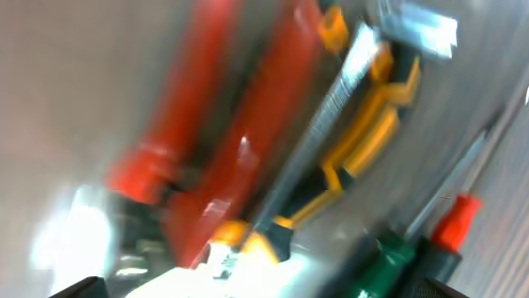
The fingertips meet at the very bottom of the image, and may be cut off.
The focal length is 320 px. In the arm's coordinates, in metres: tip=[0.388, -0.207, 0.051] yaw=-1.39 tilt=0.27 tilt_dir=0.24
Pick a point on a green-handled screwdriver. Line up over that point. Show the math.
Green-handled screwdriver: pixel (370, 296)
Going straight down, the gripper lands at: (262, 250)
Offset right in the image ≈ 0.047 m
Offset up in the image ≈ -0.026 m
Image right, in the arm's axes = (cos(yaw), sin(yaw)) = (cos(-1.39), sin(-1.39)) = (0.180, -0.984)
Image up, in the arm's axes = (-sin(yaw), cos(yaw)) = (0.984, 0.180)
Move = offset right × image right + offset up × image up = 0.047 × (0.180, -0.984) + (-0.026) × (0.984, 0.180) = (-0.017, -0.051) m
Target = tip + move = (0.388, -0.207) + (-0.017, -0.051) = (0.371, -0.258) m
Distance to move = √((-0.017)² + (-0.051)²) = 0.054 m
Lined up before moving (within 0.02 m)? 0.054 ≥ 0.02, so no
